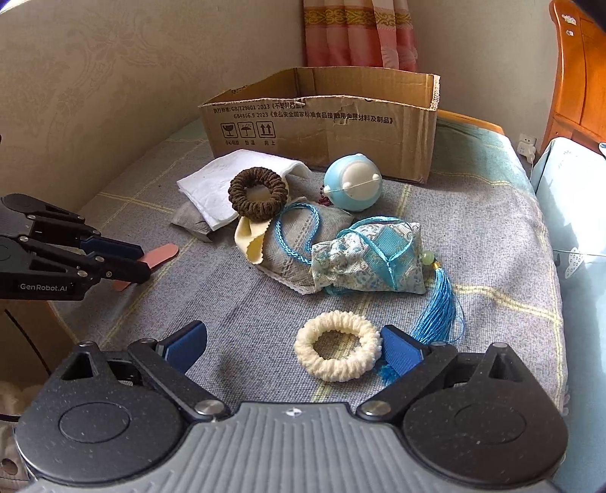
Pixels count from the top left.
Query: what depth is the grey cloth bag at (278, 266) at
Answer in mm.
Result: Looks like 180 mm.
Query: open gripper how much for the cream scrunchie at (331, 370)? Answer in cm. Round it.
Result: 5 cm
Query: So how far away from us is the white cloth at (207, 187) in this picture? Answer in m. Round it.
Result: About 0.24 m.
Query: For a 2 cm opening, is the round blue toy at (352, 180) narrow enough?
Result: No.
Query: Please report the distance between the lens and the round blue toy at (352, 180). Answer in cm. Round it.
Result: The depth is 20 cm.
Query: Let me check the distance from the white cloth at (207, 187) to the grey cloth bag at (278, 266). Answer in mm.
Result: It comes to 111 mm.
